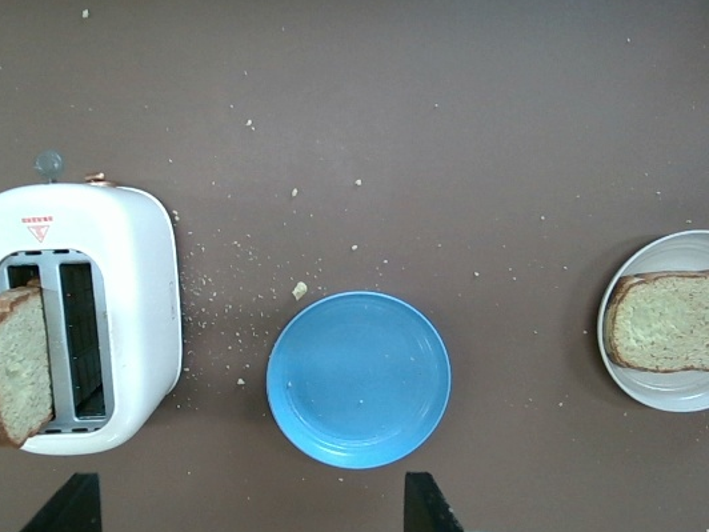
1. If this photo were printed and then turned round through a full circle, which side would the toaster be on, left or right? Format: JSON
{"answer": "left"}
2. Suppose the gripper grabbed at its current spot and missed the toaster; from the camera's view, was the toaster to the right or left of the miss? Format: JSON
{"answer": "left"}
